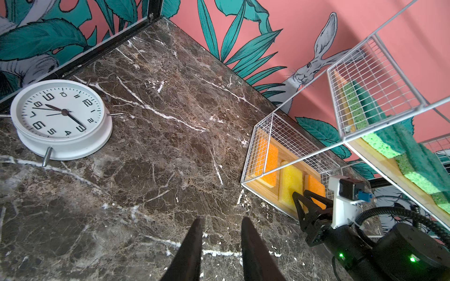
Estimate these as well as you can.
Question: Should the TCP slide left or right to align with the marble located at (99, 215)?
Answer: Left, as far as I can tell.

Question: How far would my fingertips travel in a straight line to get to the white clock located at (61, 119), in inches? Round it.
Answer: 11 inches.

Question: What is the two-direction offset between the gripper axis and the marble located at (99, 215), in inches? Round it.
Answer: Move the gripper 7 inches left and 5 inches down.

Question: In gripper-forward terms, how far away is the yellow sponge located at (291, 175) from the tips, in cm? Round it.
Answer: About 29 centimetres, forward only.

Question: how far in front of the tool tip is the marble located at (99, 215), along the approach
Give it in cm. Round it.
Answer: 11 centimetres in the pointing direction.

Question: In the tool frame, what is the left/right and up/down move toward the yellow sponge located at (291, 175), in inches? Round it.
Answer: Go 8 inches right and 8 inches down.

